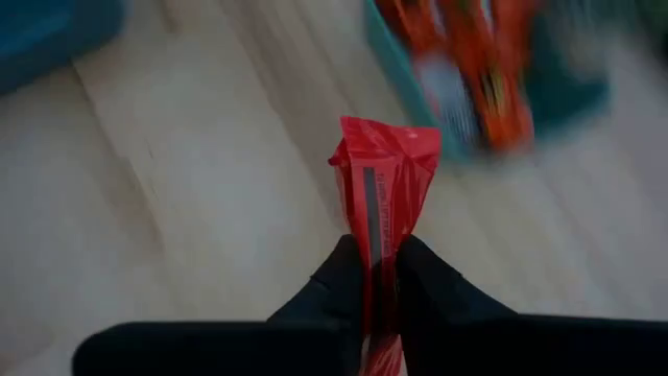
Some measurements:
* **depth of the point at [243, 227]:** 23.0 cm
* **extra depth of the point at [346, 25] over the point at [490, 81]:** 5.0 cm
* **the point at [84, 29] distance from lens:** 21.9 cm
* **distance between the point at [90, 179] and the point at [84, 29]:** 9.8 cm
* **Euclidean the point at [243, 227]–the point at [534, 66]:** 22.2 cm
